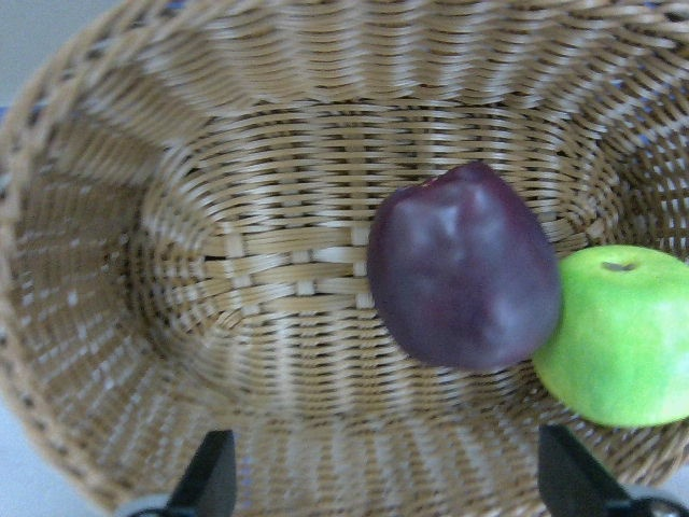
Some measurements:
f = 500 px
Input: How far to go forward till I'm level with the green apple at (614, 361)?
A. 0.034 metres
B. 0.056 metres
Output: B
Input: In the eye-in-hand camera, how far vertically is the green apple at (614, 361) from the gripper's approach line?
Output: 0.007 metres up
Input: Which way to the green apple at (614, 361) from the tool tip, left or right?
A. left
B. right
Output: B
